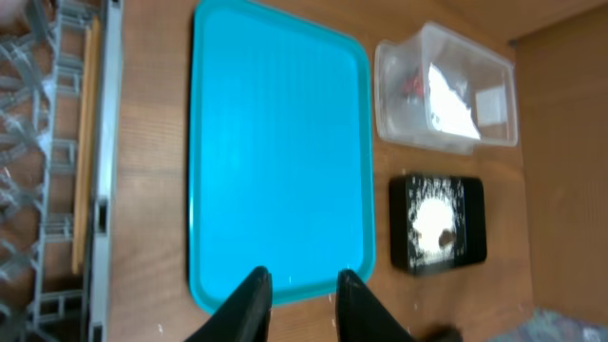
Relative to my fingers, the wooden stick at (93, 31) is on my left.
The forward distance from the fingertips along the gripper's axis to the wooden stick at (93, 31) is 0.262 m.
